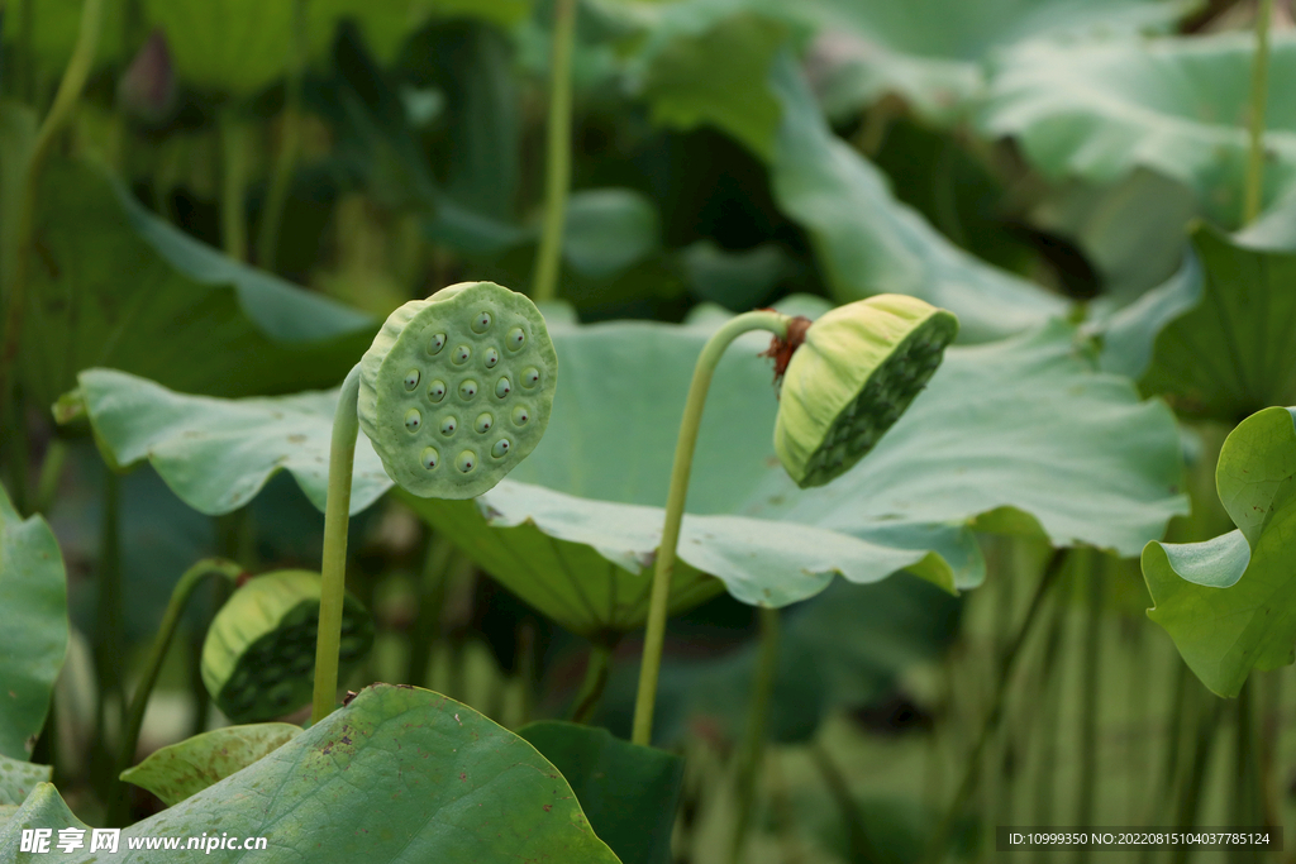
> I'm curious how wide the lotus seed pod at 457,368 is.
0.089 m
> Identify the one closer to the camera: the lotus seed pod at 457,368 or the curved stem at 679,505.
the lotus seed pod
